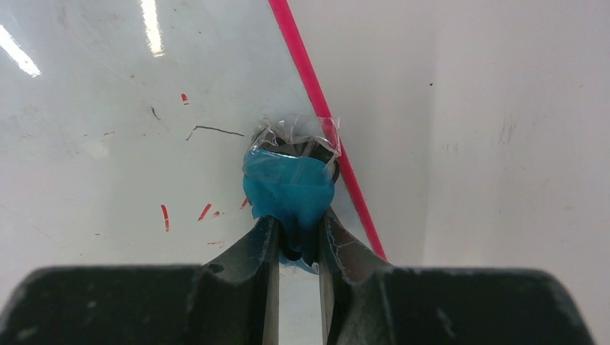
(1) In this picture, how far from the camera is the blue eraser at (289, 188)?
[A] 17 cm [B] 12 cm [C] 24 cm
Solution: [B]
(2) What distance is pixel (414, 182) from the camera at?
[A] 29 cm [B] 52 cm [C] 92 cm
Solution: [A]
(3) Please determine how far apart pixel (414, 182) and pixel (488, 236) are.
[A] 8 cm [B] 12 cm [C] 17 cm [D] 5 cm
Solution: [A]
